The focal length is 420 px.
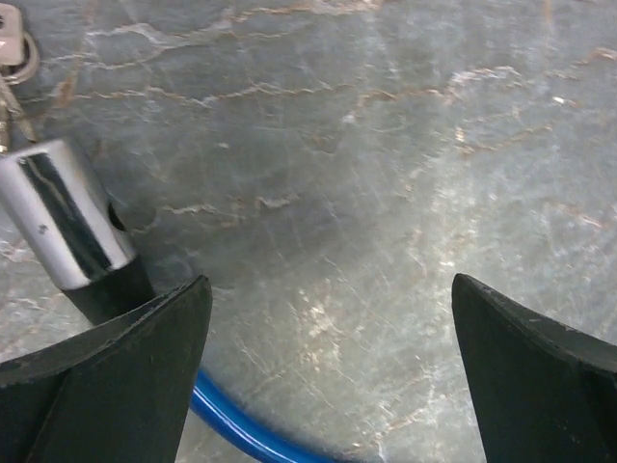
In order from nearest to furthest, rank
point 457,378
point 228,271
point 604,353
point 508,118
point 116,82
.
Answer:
1. point 604,353
2. point 116,82
3. point 228,271
4. point 508,118
5. point 457,378

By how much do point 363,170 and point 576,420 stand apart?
4.61 inches

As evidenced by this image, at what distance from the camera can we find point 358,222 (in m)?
0.173

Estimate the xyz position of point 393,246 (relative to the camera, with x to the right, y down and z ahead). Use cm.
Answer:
(3.7, 0.7, 18.1)

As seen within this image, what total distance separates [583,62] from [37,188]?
23.0cm

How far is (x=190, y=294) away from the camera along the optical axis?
130mm

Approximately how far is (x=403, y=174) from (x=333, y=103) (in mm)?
42

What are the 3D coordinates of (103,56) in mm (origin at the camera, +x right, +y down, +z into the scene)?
(-63, -54, 132)

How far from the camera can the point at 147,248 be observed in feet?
0.489

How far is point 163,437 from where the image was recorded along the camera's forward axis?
0.111 m

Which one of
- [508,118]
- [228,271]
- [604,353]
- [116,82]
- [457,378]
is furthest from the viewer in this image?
[457,378]

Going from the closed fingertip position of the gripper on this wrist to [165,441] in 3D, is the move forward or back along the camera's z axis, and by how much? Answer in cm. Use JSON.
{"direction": "back", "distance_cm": 3.7}

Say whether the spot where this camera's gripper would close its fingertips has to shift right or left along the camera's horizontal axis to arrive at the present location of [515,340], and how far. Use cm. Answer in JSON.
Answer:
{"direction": "right", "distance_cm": 4.0}

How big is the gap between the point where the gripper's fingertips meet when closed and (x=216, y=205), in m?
0.050

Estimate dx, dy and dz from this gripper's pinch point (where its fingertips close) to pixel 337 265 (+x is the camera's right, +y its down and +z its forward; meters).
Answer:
(0.005, -0.005, 0.025)

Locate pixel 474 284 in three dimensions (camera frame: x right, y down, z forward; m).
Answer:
(0.052, 0.016, 0.127)

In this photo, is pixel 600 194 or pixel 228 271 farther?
pixel 600 194

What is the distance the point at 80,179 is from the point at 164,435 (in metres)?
0.073

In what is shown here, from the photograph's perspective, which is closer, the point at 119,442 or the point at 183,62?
the point at 119,442

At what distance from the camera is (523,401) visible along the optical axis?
0.295 feet

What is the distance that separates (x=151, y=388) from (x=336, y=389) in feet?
0.339

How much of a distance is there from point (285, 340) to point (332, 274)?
34mm

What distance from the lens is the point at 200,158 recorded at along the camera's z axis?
0.485ft

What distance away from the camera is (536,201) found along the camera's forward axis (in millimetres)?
201

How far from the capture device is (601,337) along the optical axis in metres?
0.242

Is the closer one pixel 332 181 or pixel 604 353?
pixel 604 353

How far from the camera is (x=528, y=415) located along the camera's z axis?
0.087 metres
